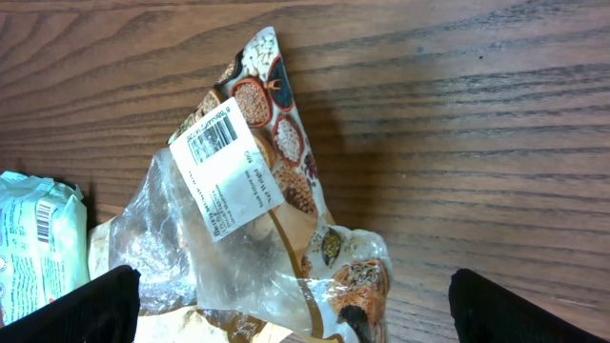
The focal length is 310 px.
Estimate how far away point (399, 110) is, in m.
0.14
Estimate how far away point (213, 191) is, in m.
0.13
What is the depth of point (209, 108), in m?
0.13
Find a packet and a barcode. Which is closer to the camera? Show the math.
Packet: at (43, 213), depth: about 19.3 cm
Barcode: at (214, 137), depth: about 12.9 cm
Depths: 12.9 < 19.3
Closer to the camera: barcode
